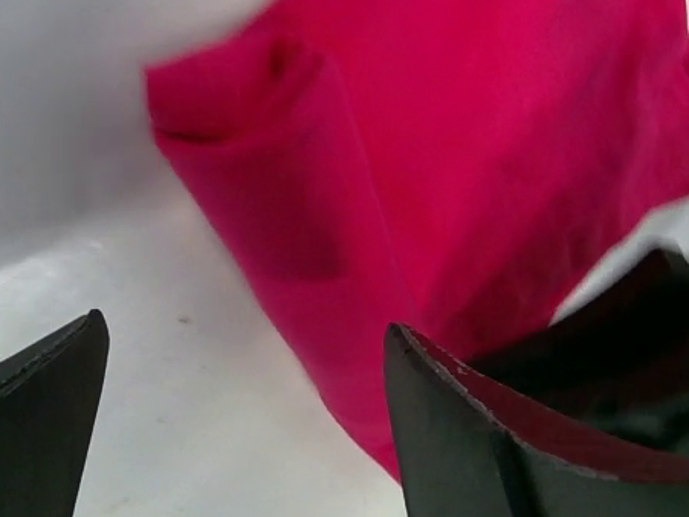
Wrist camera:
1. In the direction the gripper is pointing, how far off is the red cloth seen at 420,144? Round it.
About 10 cm.
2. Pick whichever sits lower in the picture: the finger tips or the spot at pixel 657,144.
The finger tips.
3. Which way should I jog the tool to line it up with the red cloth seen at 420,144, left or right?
Right.
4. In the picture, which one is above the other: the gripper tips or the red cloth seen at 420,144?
The red cloth seen at 420,144.
